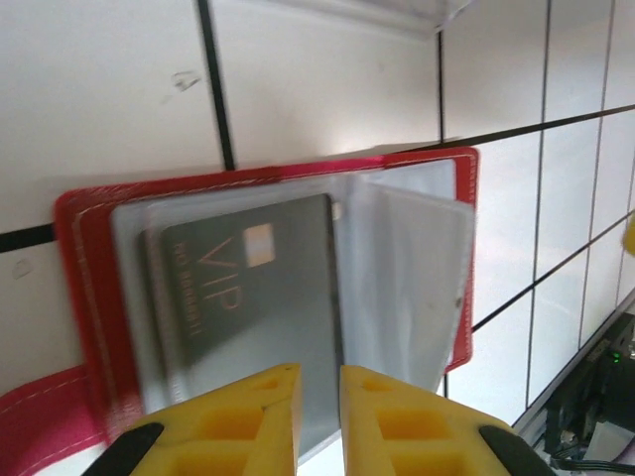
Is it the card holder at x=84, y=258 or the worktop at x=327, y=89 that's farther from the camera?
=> worktop
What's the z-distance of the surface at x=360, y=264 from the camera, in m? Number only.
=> 0.138
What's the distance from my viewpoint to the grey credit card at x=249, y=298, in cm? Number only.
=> 11.1
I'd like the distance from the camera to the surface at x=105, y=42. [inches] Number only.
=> 3.4
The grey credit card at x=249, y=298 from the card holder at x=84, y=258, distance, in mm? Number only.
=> 42
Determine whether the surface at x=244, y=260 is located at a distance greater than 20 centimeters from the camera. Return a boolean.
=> False
